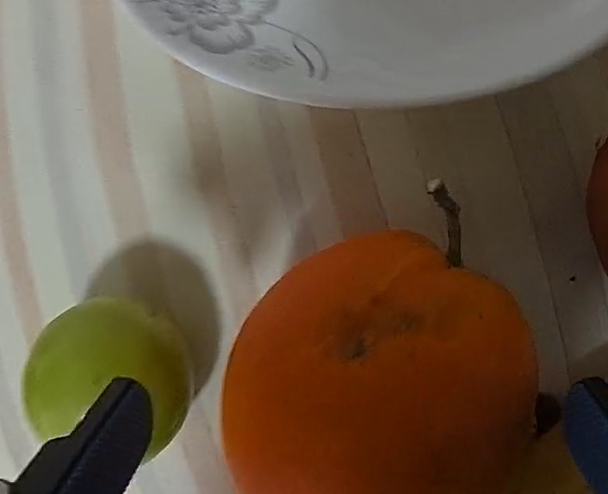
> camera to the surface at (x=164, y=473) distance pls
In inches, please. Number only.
6.7
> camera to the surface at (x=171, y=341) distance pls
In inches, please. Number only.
6.1
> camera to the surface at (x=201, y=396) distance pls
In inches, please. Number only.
6.5
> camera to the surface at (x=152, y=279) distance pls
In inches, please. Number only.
6.6
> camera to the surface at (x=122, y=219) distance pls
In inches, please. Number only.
6.7
